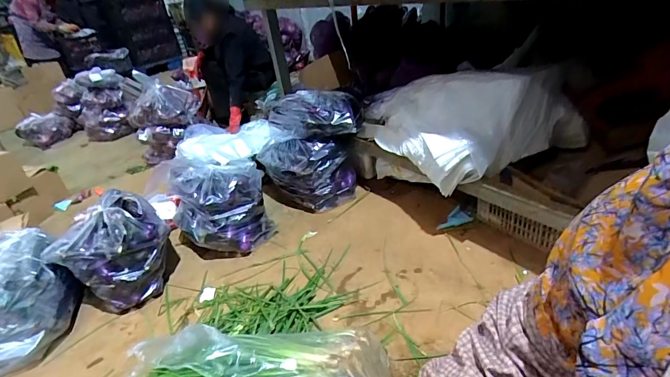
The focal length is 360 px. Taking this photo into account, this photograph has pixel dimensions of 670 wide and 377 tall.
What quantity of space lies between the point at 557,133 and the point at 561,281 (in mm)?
1047

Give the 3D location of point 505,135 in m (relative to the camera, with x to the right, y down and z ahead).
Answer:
(0.481, -0.151, 1.029)

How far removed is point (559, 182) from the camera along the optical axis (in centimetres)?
114.3

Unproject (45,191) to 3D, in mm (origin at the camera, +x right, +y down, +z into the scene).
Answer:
(-1427, 16, 1796)

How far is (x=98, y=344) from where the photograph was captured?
107.2 cm

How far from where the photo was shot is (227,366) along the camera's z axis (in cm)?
62.2

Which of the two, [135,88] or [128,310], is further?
[135,88]

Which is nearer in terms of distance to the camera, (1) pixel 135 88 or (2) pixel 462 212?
(2) pixel 462 212

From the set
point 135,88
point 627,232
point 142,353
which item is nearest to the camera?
point 627,232

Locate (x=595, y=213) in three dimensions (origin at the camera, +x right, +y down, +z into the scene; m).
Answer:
(0.185, 0.018, 0.259)

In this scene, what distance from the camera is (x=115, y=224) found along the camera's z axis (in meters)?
1.127

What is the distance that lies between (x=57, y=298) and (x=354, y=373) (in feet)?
3.256

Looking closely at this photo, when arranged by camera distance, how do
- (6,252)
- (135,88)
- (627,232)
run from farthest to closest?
1. (135,88)
2. (6,252)
3. (627,232)

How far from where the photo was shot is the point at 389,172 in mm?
1466

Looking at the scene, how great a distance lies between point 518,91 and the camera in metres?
1.008

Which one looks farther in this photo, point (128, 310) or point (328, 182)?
point (328, 182)

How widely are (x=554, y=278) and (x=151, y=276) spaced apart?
1181 mm

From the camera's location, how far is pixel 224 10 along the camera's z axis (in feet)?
7.098

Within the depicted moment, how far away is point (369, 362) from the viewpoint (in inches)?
26.15

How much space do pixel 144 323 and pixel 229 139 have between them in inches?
30.59

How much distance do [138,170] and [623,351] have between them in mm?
2318

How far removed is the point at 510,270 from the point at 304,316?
62.5 centimetres

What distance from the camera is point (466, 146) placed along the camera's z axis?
101.5cm
